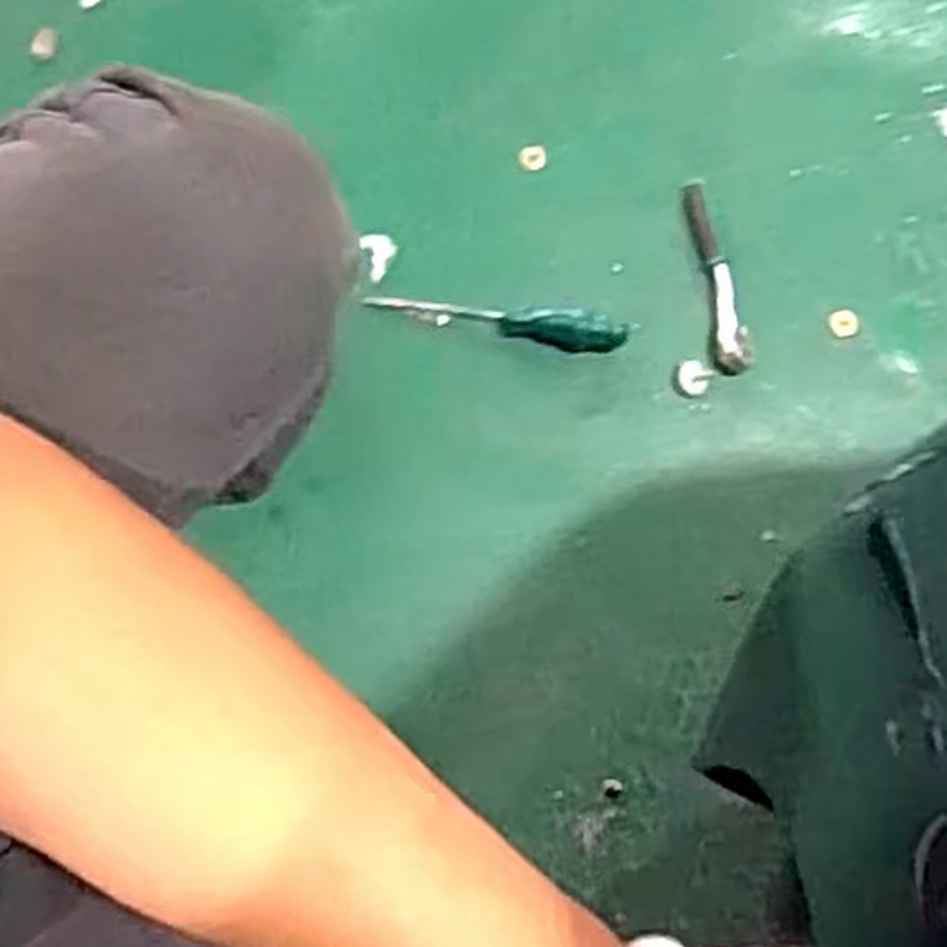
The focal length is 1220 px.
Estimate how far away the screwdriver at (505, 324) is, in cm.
86.9
